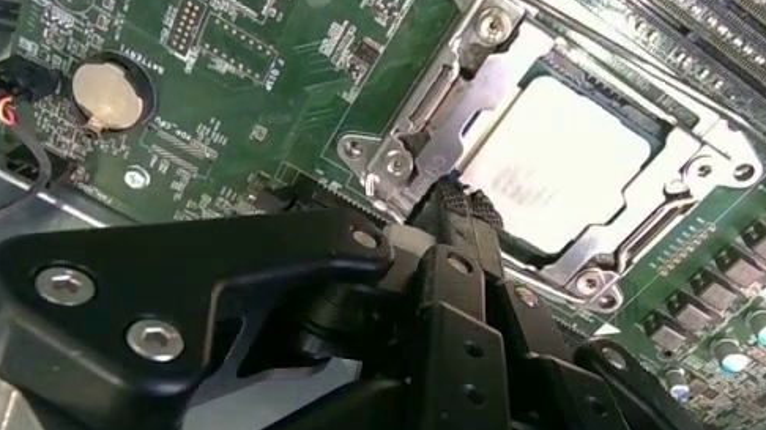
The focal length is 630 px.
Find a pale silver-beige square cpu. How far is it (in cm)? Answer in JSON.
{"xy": [563, 163], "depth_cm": 16.8}
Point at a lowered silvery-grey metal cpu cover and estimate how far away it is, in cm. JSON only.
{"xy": [464, 38], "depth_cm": 15.5}
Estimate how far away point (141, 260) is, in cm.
8.0
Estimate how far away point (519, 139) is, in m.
0.166
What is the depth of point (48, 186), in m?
0.184
